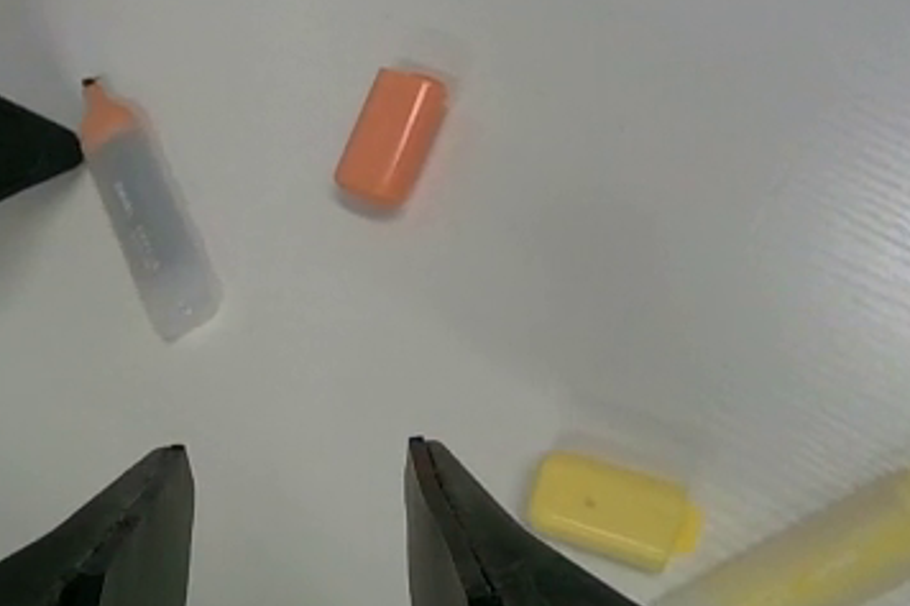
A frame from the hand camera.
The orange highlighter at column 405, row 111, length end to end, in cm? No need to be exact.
About 4cm, I think.
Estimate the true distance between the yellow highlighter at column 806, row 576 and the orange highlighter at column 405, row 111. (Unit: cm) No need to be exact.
17cm
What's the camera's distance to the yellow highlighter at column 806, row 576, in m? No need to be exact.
Close to 0.25m.
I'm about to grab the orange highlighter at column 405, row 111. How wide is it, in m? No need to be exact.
I'd estimate 0.02m.
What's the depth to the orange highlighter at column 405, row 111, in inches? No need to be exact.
12in.
